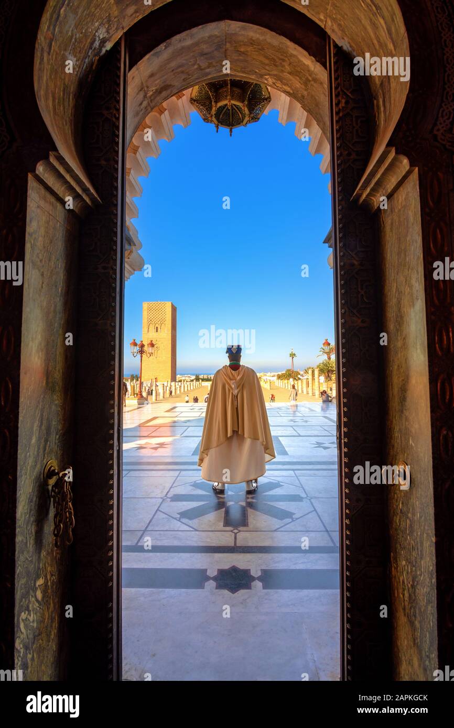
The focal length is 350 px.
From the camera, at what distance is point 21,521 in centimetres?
124

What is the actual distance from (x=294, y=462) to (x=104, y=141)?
5.79 meters

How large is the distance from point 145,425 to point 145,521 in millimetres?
7819

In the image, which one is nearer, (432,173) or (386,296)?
(432,173)

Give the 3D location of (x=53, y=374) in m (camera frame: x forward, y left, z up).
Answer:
(1.47, 0.73, -0.04)

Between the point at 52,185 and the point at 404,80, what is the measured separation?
55.2 inches

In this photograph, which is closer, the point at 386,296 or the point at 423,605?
the point at 423,605

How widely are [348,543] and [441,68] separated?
6.29ft

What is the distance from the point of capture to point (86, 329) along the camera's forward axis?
5.42 ft

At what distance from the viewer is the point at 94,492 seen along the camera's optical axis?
1627mm

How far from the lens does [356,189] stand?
1.60 meters

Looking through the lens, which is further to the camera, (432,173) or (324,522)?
(324,522)

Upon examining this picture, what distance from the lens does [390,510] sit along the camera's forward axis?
1.54 metres

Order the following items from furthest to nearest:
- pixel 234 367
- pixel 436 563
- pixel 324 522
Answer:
pixel 234 367
pixel 324 522
pixel 436 563

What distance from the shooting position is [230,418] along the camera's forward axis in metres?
4.51

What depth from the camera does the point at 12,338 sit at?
1.23 m

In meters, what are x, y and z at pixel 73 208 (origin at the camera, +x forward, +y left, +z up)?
(1.54, 0.68, 0.69)

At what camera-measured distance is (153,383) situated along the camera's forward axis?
2472 cm

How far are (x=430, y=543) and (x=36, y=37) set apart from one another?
2.32m

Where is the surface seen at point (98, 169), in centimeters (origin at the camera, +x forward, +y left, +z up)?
(167, 61, 93)

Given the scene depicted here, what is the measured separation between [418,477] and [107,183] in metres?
1.86

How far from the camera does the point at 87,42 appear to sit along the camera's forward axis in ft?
5.08

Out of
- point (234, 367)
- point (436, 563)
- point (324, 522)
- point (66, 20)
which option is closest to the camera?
point (436, 563)
